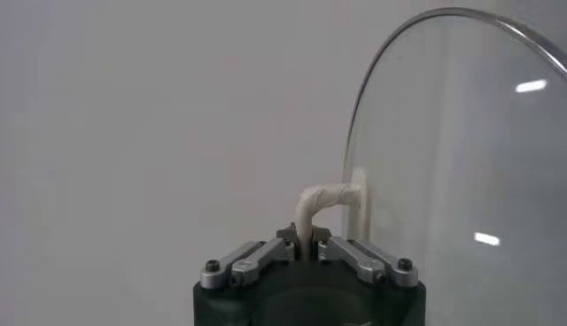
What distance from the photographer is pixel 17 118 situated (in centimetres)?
55.2

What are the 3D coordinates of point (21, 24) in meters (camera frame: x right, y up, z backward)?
(-0.493, 0.261, -0.542)

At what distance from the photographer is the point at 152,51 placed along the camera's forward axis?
53.0 centimetres

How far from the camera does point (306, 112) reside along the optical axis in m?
0.514

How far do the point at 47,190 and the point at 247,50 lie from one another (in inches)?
18.59

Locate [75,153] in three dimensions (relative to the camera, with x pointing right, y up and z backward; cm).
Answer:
(-40.2, 2.0, -55.4)

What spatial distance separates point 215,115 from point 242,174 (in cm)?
11.8

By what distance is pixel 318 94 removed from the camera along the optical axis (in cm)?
51.0

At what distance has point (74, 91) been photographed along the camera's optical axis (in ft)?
1.797

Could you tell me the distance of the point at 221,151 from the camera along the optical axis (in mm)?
532

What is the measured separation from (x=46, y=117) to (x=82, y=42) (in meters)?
0.159

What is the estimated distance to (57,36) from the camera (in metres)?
0.545

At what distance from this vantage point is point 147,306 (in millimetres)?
563

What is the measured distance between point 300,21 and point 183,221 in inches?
16.43
